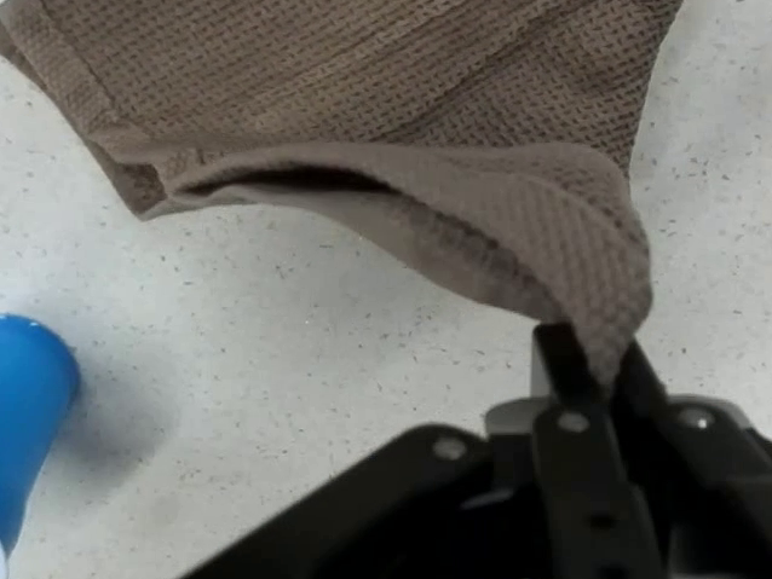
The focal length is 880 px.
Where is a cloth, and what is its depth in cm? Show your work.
Pixel: (367, 21)
Endpoints: (4, 1), (640, 117)
Size in pixels = sqrt((640 - 4)^2 + (117 - 1)^2) = 646 px
Real size ≈ 23.9 cm
Distance = focal length * real size / size in pixels = 880 * 23.9 / 646 = 32.6 cm
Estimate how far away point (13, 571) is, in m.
0.509
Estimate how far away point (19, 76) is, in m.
0.353
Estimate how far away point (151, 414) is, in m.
0.444
